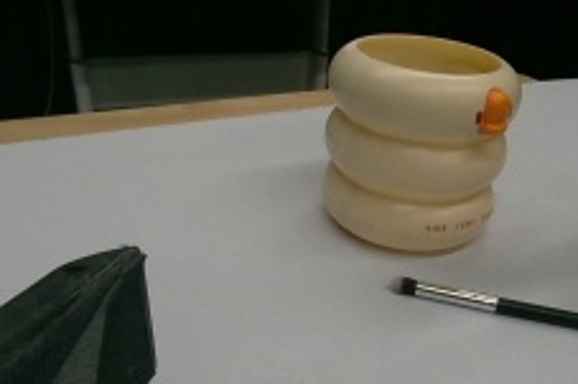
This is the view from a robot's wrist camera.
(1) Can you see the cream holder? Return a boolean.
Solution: true
